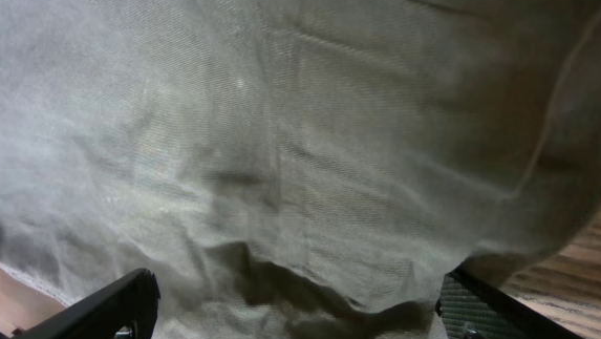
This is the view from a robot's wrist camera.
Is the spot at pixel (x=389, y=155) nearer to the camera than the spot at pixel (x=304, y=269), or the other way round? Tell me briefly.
The spot at pixel (x=389, y=155), by the look of it.
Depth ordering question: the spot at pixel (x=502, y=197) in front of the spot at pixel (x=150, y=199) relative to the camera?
yep
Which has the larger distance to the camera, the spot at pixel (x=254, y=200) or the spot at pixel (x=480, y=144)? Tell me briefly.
The spot at pixel (x=254, y=200) is farther.
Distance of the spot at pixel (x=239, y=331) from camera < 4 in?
nope
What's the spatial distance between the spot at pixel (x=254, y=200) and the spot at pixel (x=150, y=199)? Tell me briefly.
They're about 2.1 in apart.
